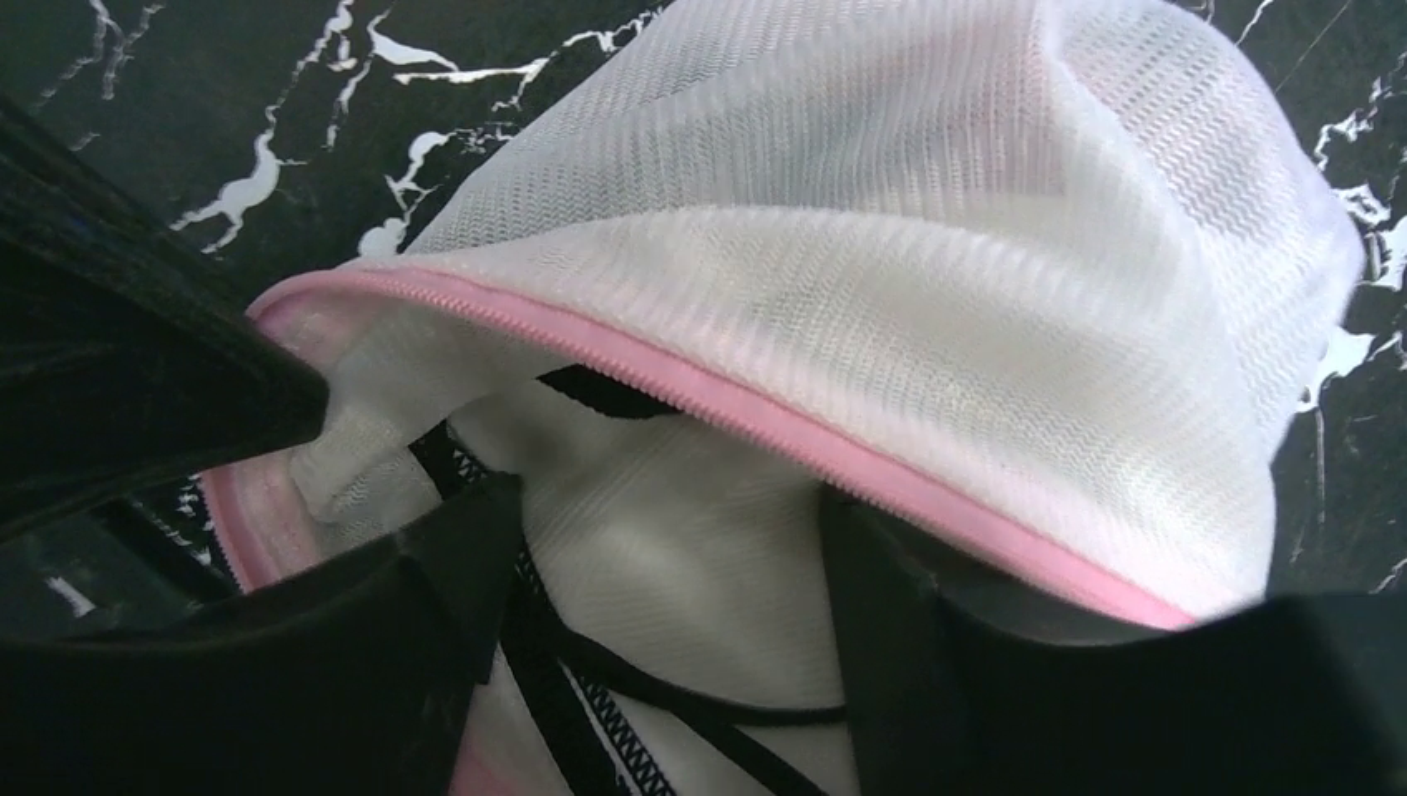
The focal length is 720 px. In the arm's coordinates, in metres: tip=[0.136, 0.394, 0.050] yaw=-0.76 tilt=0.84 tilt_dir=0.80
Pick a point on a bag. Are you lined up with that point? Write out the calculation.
Bag: pixel (944, 236)
Where the gripper would land if lowered straight down: (666, 490)
Error right in the image ≈ 0.040 m
Error up in the image ≈ 0.042 m
Image right, in the arm's axes = (cos(yaw), sin(yaw)) = (cos(-0.76), sin(-0.76)) = (0.725, -0.689)
Image up, in the arm's axes = (-sin(yaw), cos(yaw)) = (0.689, 0.725)
Move = error right × image right + error up × image up = 0.040 × (0.725, -0.689) + 0.042 × (0.689, 0.725) = (0.058, 0.003) m
New position = tip + move = (0.136, 0.394) + (0.058, 0.003) = (0.194, 0.397) m
Length of the move = √(0.058² + 0.003²) = 0.058 m
Lined up (within 0.02 m)? 0.058 ≥ 0.02, so no
